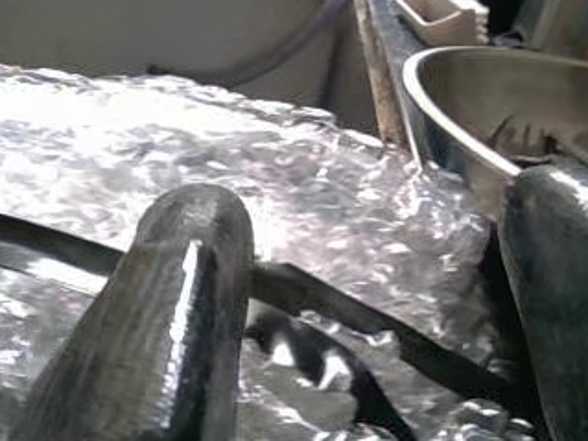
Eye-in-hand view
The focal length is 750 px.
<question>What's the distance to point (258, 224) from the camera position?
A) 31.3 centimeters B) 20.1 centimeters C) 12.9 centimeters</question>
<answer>C</answer>
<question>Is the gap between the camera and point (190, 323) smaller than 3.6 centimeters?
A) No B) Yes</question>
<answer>A</answer>
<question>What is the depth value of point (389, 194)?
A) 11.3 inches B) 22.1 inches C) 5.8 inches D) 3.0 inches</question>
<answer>C</answer>
